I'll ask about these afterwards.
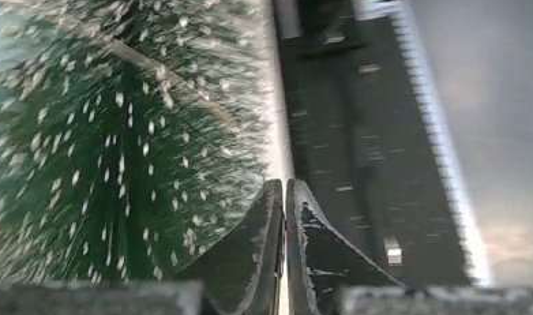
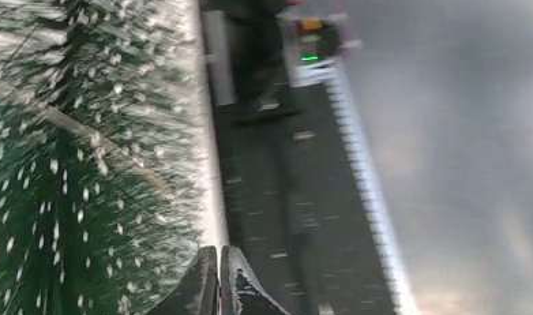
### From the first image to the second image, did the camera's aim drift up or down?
up

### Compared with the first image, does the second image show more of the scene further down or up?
up

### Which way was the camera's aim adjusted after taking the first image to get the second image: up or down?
up

